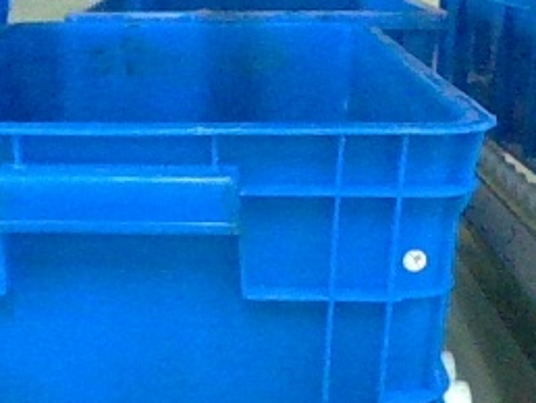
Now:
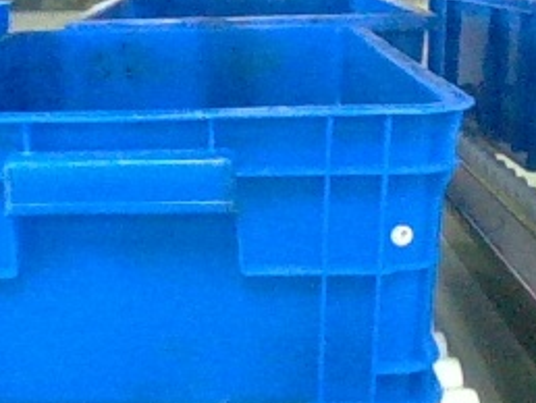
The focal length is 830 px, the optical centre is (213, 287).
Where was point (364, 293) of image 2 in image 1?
[373, 321]
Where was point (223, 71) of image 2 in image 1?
[227, 68]
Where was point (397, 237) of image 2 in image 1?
[410, 263]
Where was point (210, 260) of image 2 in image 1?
[211, 282]
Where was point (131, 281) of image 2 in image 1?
[127, 302]
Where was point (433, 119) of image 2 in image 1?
[453, 140]
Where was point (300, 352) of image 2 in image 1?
[303, 379]
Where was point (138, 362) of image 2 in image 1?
[132, 386]
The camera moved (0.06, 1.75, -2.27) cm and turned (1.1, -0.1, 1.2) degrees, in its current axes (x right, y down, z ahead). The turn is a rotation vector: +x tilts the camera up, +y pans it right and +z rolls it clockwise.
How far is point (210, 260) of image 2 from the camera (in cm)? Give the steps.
Match in image 1: (211, 282)
Lens distortion: small
With the camera's turn undone = (211, 282) rotated by (-1.1, 0.1, -1.2) degrees = (213, 298)
Disparity in y = 298 - 260 = 38 px
Pixels from centre = 298 - 287 = 11 px
Depth = (focal length × move down - pixels from centre × move ahead) / disparity = (830 × 1.75 - 11 × (-2.27)) / 38 = (1452.5 - (-24.97)) / 38 = 1477.47 / 38 = 38.9 cm
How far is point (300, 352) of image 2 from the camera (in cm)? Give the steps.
Match in image 1: (303, 379)
Lens distortion: small
With the camera's turn undone = (303, 379) rotated by (-1.1, 0.1, -1.2) degrees = (307, 393)
Disparity in y = 393 - 352 = 41 px
Pixels from centre = 393 - 287 = 106 px
Depth = (focal length × move down - pixels from centre × move ahead) / disparity = (830 × 1.75 - 106 × (-2.27)) / 41 = (1452.5 - (-240.62)) / 41 = 1693.12 / 41 = 41.3 cm
